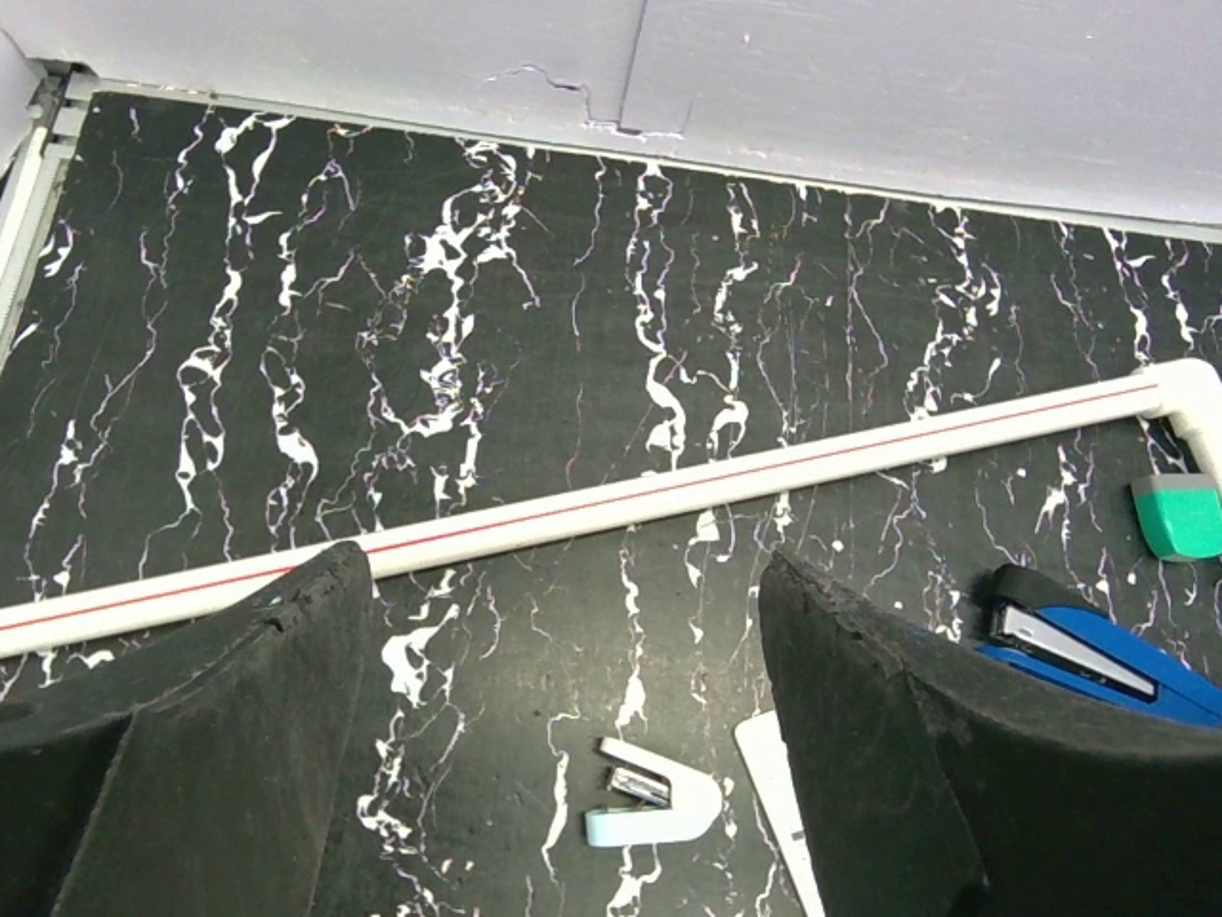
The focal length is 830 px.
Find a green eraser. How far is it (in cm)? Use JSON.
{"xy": [1177, 497], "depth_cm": 49.9}
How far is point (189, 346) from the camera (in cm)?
49.2
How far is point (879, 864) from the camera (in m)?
0.092
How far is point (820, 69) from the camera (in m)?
0.503
